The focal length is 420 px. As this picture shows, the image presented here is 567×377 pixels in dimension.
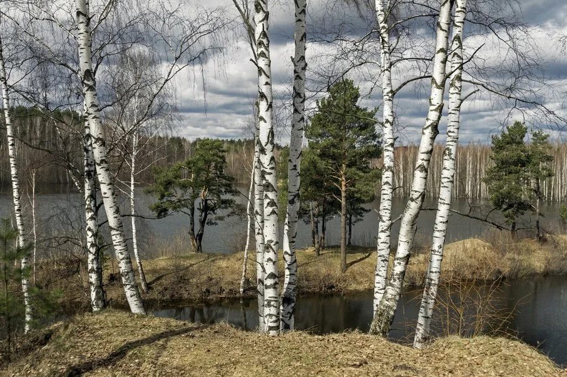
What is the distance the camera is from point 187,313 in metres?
17.0

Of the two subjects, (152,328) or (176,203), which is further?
(176,203)

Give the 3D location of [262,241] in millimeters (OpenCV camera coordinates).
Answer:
(-355, 891, 7083)

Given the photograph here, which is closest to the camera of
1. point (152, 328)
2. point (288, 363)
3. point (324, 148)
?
point (288, 363)

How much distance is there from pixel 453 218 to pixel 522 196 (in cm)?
1153

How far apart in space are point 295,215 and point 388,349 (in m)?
2.34

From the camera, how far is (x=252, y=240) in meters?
23.2

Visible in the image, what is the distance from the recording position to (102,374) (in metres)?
4.62

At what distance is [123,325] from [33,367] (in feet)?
4.01

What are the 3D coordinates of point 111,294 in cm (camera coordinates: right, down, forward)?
(-710, 436, 1723)

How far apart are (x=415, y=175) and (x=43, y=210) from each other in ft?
80.9

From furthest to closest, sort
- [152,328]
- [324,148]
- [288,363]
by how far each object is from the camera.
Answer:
[324,148]
[152,328]
[288,363]

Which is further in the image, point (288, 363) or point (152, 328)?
point (152, 328)

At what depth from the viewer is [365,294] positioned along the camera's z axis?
19887mm

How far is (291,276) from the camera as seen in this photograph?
6312mm

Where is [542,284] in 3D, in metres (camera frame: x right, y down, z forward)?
(13.08, 4.83, 21.63)

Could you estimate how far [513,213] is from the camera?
25259 mm

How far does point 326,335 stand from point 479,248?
19.6m

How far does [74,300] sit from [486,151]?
62107 millimetres

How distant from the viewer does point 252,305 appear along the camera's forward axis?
18279mm

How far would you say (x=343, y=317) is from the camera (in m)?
16.8

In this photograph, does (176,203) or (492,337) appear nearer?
(492,337)

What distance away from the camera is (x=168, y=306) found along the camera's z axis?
57.3ft
